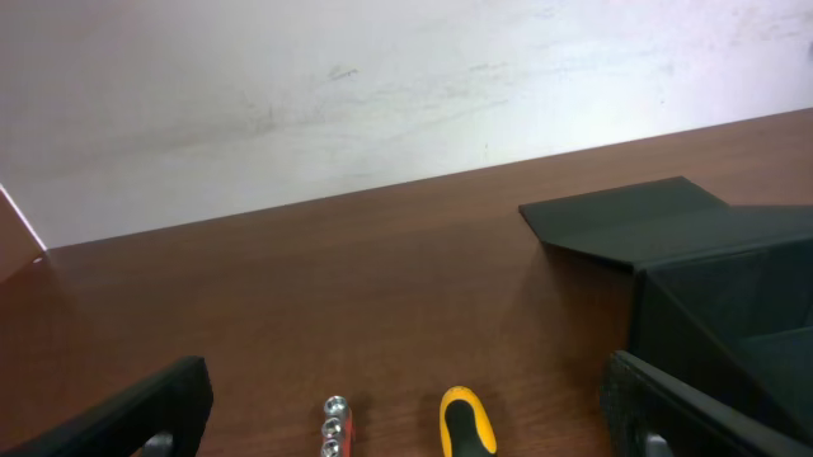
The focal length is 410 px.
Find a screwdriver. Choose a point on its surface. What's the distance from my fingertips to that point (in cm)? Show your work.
Where the fingertips would meet: at (404, 375), depth ≈ 9.5 cm
Screwdriver: at (466, 433), depth ≈ 23.0 cm
Ahead = object depth - fingertip depth = 23.0 - 9.5 = 13.5 cm
Right of the fingertips ≈ 3.4 cm
Down from the fingertips ≈ 8.1 cm
Distance = √(ahead² + right² + down²) = √(13.5² + 3.4² + 8.1²) = 16.1 cm
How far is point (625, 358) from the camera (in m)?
0.086
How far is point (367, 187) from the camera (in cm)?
63.2
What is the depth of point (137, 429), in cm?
7.1
